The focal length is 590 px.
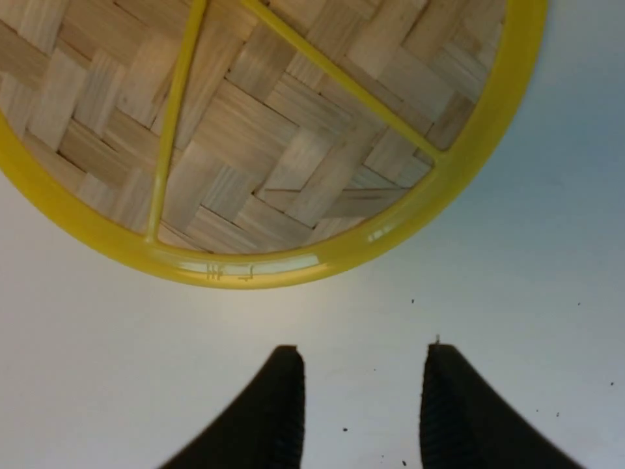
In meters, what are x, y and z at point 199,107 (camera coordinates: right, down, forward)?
(-0.038, -0.043, 0.203)

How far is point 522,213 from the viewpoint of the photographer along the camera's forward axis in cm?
22.4

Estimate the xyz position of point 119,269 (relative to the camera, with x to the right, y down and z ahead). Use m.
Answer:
(-0.077, 0.014, 0.241)

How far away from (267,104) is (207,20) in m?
0.03

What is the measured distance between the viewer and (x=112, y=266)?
241mm

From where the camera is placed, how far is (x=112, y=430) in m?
0.26

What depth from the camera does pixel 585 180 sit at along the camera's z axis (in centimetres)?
22.0

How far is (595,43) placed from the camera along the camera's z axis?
0.21 meters

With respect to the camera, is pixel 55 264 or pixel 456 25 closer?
pixel 456 25

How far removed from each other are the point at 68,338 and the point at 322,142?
13.4 centimetres

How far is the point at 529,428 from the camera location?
8.2 cm

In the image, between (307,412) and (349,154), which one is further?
(307,412)

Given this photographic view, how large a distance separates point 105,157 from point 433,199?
0.389 feet

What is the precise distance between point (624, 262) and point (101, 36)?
20.8cm

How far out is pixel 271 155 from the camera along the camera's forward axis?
0.21 m

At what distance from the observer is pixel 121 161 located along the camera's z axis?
0.702ft

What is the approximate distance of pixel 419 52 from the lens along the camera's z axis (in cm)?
19.8

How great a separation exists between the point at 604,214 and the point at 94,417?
22.4 centimetres

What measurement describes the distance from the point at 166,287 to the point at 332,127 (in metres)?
0.10

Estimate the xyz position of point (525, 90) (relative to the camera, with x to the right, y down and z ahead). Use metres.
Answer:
(0.076, -0.051, 0.207)

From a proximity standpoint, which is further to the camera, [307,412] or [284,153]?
[307,412]
